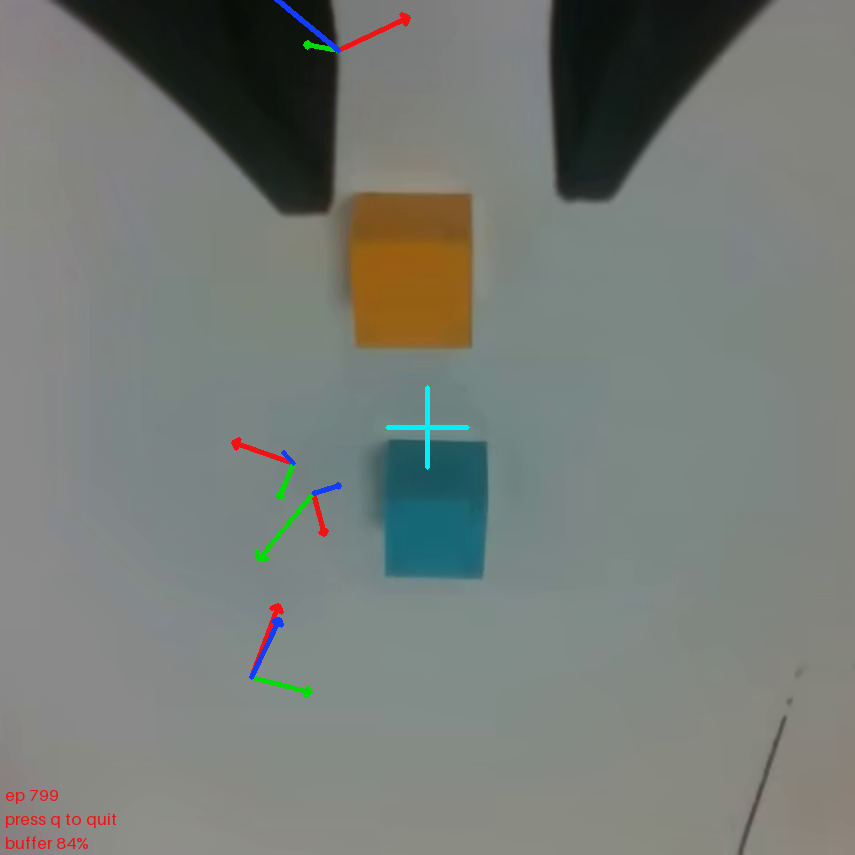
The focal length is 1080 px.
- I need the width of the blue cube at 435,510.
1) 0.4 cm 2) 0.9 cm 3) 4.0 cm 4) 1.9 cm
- 3)
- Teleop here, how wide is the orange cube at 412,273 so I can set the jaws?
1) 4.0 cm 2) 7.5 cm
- 1)
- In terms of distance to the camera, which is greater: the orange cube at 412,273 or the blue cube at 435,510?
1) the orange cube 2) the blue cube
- 2)
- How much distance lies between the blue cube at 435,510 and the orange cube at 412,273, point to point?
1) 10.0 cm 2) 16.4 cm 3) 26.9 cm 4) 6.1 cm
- 1)
